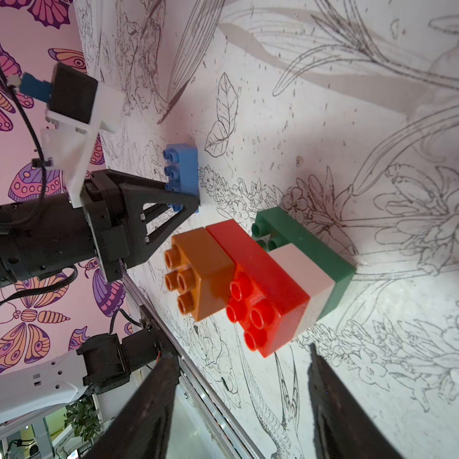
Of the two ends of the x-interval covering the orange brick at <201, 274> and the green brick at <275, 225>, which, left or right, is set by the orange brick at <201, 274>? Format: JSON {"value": "left"}
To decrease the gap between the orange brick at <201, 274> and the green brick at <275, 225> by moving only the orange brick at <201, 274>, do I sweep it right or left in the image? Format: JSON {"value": "right"}
